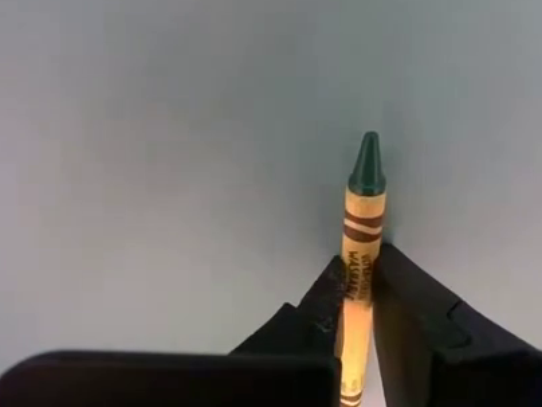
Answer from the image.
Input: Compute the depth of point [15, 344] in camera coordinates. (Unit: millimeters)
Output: roughly 138 millimeters
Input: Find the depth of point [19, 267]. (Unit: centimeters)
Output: roughly 12.1 centimeters
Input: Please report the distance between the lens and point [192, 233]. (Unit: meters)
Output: roughly 0.110 meters
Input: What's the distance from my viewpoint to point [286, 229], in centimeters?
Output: roughly 10.7 centimeters
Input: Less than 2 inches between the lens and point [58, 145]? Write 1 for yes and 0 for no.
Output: 0
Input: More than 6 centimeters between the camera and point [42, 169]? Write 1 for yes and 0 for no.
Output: 1
